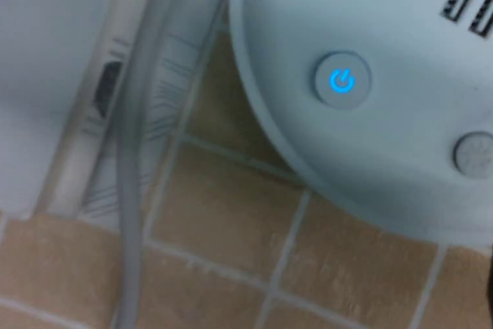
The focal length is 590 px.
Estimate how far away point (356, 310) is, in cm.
19.7
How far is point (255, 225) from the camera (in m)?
0.198
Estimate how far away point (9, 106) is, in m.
0.163
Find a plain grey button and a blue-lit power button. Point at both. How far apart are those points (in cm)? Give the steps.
Plain grey button: at (478, 154), depth ≈ 15.8 cm
Blue-lit power button: at (341, 80), depth ≈ 15.8 cm
Offset across the image ≈ 4.2 cm
Depth offset = 15.8 - 15.8 = 0.0 cm
Straight-line distance = sqrt(offset across the image^2 + depth offset^2) = sqrt(4.2^2 + 0.0^2) = 4.2 cm
